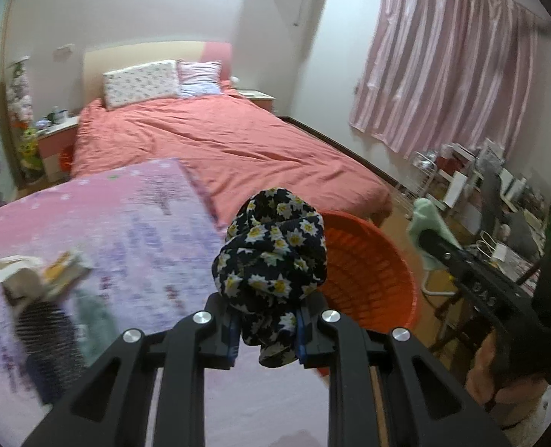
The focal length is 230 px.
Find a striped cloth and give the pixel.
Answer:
(48, 334)

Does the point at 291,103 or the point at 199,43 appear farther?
the point at 291,103

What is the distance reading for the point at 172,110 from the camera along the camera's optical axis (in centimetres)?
143.0

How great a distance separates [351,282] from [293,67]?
2.970 metres

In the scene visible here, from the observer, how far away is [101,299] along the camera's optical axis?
203 mm

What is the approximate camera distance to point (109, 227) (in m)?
0.282

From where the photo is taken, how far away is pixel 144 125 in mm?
1194

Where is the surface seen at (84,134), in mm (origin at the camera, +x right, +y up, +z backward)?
(-1182, 550, -993)

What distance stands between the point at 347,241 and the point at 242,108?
1561 millimetres

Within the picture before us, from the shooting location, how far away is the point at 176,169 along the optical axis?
1.398 feet

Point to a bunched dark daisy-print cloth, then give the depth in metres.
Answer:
(270, 251), 0.091 metres

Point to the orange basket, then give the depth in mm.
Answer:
[374, 274], 427 mm

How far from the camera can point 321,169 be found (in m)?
1.087

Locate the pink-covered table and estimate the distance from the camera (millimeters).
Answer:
(136, 236), 285 millimeters

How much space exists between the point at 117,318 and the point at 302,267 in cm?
22.9

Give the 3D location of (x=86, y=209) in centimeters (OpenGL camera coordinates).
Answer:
(-31.5, 2.2, -29.3)

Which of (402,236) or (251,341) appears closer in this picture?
(251,341)

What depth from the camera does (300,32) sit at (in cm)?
218.3

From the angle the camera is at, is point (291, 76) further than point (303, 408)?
Yes

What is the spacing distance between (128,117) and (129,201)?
4.517 feet

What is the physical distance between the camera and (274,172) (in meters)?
0.996
